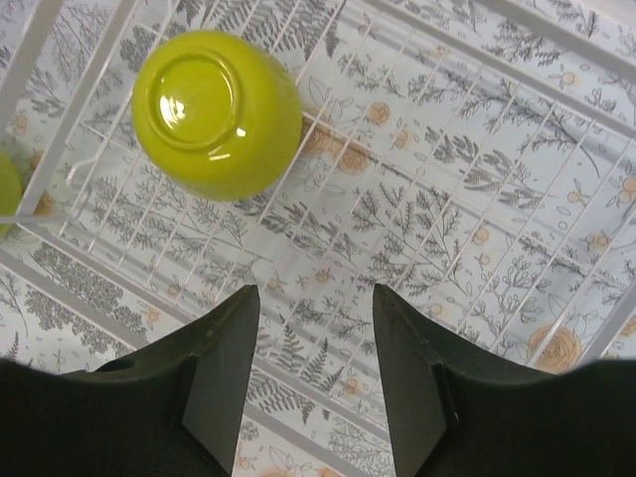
Where, left or right, would the lime-green bowl @ (217, 108) be in a top-bottom flipped copy of the picture?
Answer: left
To slide the lime-green bowl @ (217, 108) toward the centre of the photo, which side of it should you push on, left or right?
Answer: left
